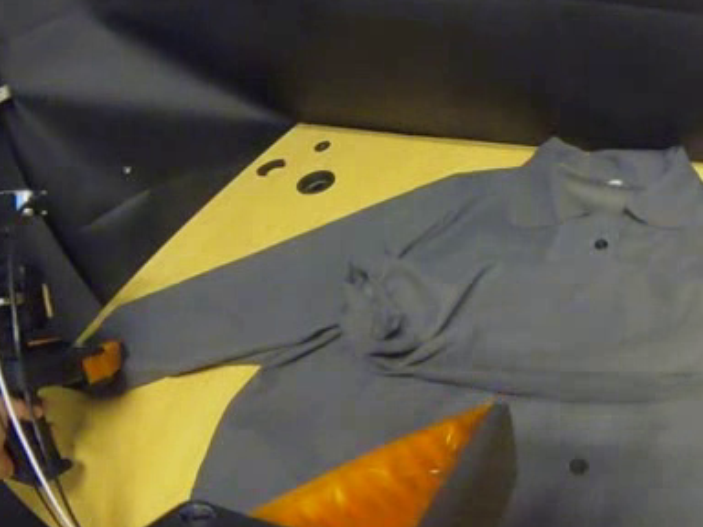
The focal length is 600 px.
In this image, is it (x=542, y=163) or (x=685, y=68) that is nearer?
(x=685, y=68)

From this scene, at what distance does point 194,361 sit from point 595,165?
53.2 cm

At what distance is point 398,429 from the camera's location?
471mm

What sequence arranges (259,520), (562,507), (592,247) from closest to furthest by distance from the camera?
(259,520) → (562,507) → (592,247)

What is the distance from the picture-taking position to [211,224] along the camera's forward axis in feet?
2.647

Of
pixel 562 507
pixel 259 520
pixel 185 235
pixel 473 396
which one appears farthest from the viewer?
pixel 185 235

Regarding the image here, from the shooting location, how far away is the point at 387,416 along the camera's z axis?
48.5 centimetres

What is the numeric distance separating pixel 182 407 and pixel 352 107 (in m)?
0.507

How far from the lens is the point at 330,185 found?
2.618 ft

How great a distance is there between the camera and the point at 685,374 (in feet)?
1.346

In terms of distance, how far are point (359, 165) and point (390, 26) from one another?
238 millimetres

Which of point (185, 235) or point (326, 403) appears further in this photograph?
point (185, 235)

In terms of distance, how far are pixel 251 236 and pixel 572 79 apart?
0.450 meters

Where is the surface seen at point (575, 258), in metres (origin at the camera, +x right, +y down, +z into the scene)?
(0.225, -0.004, 0.562)

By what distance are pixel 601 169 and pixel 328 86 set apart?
397 millimetres

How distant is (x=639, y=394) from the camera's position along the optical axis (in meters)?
0.415

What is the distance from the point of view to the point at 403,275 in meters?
0.602

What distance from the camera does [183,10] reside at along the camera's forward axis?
29.66 inches

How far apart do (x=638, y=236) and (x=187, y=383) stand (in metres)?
0.504

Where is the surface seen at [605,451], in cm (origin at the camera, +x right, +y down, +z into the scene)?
(17.1, 16.5, 39.4)

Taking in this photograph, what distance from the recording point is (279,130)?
943mm

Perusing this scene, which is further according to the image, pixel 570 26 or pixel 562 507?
pixel 570 26

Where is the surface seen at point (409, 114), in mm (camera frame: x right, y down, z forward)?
(73, -227, 782)
